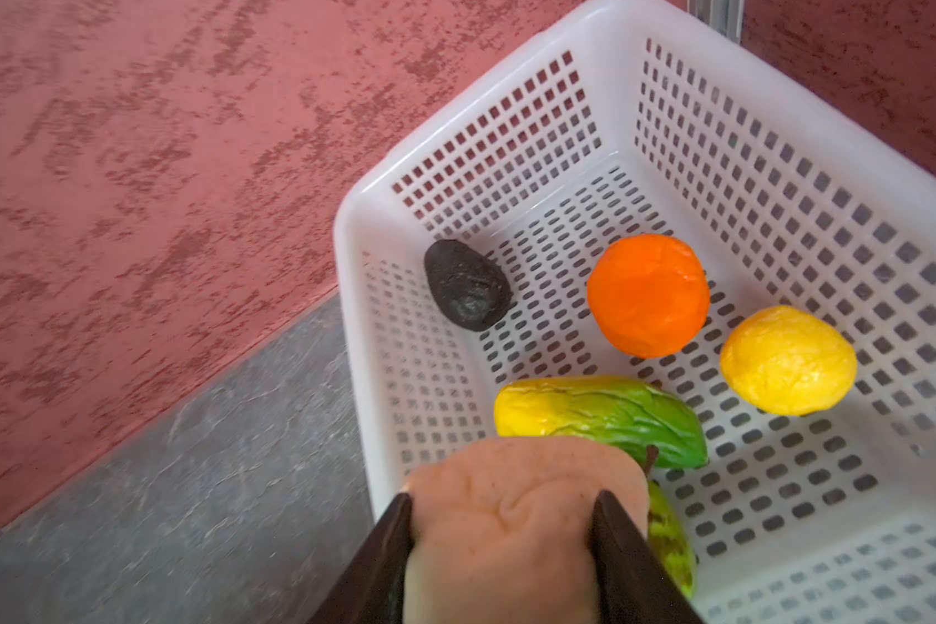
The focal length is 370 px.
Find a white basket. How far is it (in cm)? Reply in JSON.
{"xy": [349, 302], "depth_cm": 24.9}
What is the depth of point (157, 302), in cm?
38.3
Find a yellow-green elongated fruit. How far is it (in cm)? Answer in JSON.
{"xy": [599, 418], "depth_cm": 20.8}
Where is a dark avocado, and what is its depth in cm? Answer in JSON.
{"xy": [466, 293], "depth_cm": 27.4}
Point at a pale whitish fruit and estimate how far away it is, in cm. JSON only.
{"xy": [519, 468], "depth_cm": 9.0}
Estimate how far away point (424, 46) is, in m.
0.297
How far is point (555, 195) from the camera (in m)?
0.334
